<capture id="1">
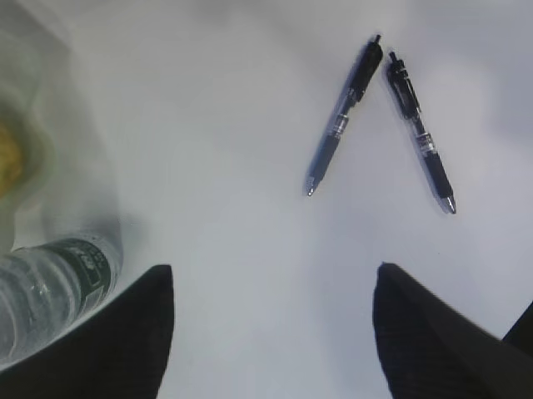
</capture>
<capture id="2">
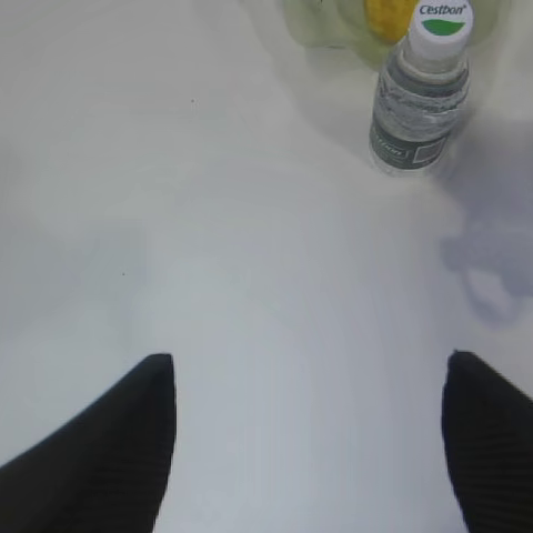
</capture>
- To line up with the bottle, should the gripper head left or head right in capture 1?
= left
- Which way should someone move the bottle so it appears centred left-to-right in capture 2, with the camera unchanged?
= left
